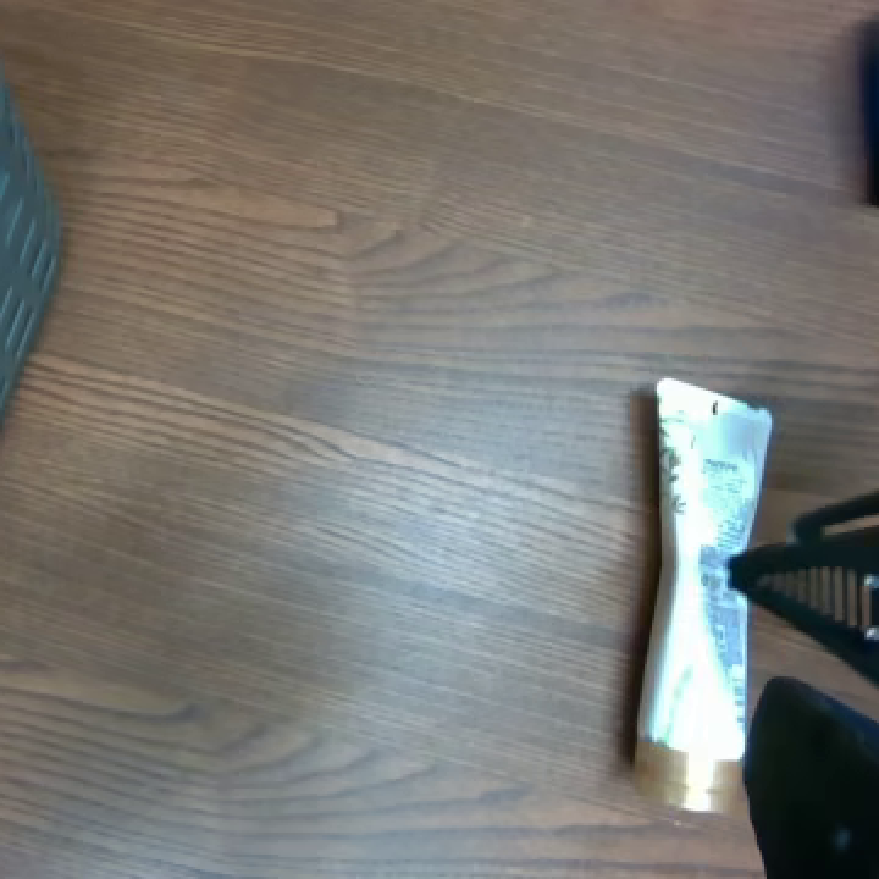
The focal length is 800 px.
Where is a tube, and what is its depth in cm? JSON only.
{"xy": [716, 430], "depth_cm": 41.8}
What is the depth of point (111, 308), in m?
0.451
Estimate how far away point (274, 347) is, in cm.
45.0
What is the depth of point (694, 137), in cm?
47.3
